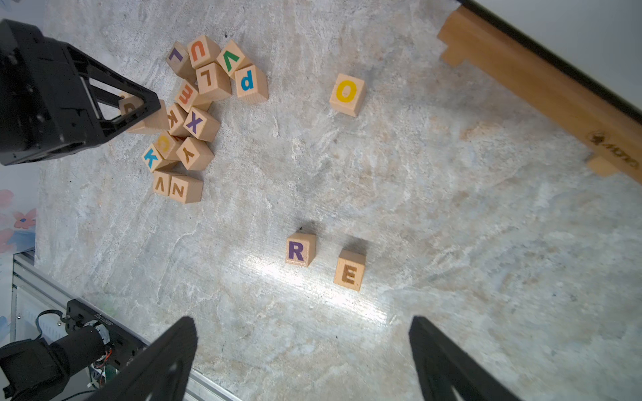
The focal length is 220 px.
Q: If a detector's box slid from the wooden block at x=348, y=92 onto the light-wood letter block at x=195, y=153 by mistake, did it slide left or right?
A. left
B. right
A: A
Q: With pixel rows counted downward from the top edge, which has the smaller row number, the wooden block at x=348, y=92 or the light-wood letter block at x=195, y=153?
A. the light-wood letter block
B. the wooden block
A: B
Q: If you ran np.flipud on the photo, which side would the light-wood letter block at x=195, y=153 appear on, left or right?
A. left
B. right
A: A
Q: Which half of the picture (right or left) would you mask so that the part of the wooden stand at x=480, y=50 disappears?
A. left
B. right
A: B
